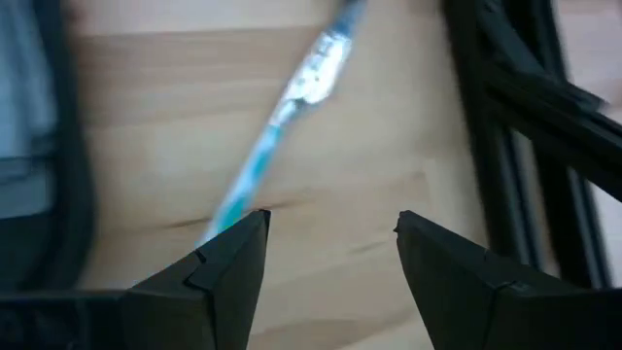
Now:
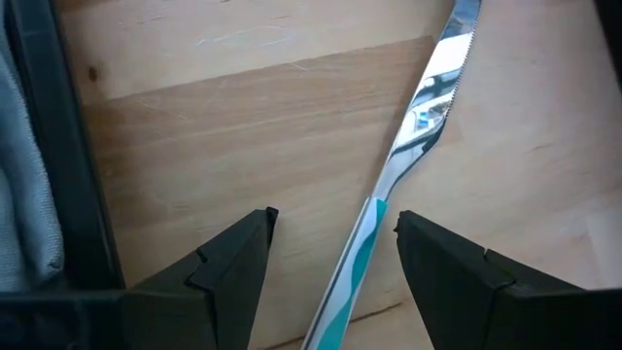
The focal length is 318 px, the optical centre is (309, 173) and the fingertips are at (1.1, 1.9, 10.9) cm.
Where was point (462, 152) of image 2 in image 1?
[340, 107]
